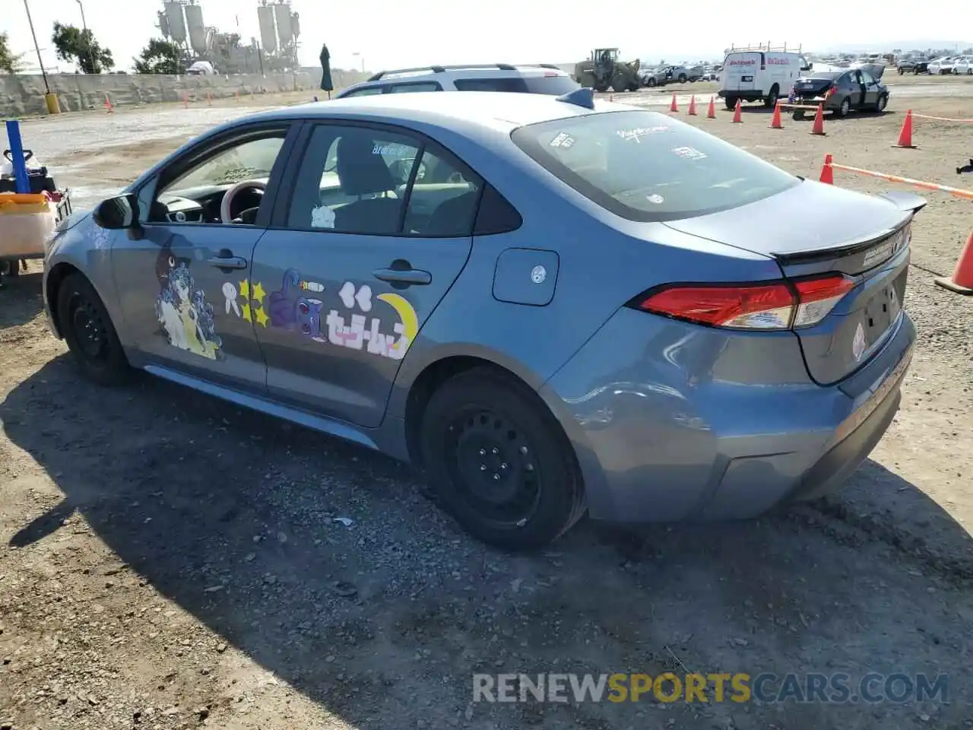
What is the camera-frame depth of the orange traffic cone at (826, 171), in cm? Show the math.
Opposite edges: (826, 154), (826, 183)
True size across the view: about 36.9 cm
Size in the image = 183 - 154 = 29 px
Focal length: about 780 px
Distance from the camera = focal length * true size / size in the image = 780 * 36.9 / 29 = 992.5 cm
